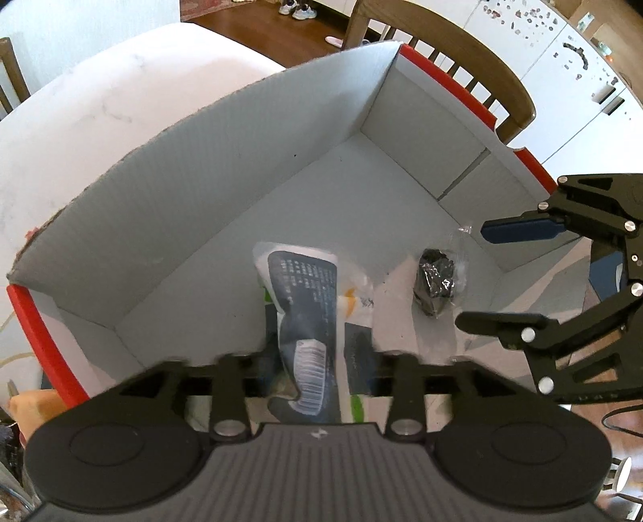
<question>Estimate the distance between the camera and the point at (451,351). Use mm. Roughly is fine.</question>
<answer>236</answer>
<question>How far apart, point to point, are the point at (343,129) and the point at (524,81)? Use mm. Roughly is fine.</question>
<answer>1588</answer>
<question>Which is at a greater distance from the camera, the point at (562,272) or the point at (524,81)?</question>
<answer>point at (524,81)</answer>
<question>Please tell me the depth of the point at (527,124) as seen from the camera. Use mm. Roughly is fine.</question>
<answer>471</answer>
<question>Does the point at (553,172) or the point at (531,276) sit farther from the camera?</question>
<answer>point at (553,172)</answer>
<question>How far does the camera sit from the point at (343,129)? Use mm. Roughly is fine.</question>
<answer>258</answer>
